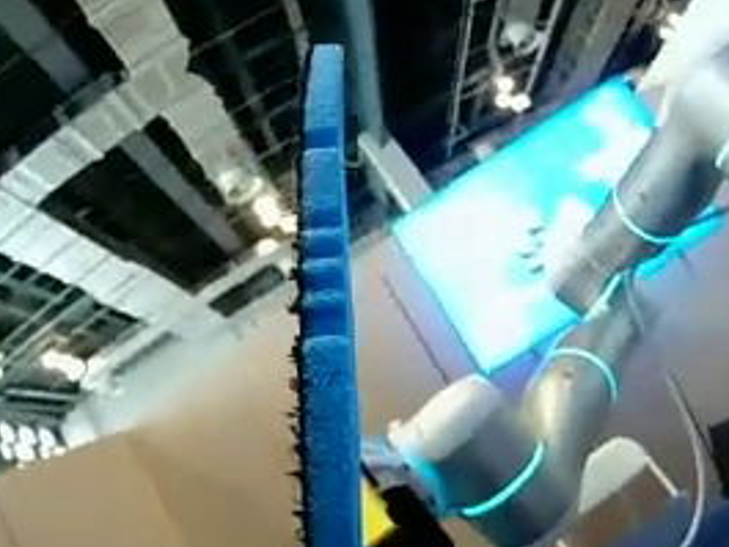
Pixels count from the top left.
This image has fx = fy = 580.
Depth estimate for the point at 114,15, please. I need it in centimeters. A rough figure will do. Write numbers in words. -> three hundred seventy-two centimetres
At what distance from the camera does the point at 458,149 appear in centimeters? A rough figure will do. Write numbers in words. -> seven hundred fifty-six centimetres
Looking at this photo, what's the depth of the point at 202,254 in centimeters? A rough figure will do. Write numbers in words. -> six hundred ninety-five centimetres
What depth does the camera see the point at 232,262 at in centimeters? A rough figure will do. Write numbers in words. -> seven hundred twelve centimetres
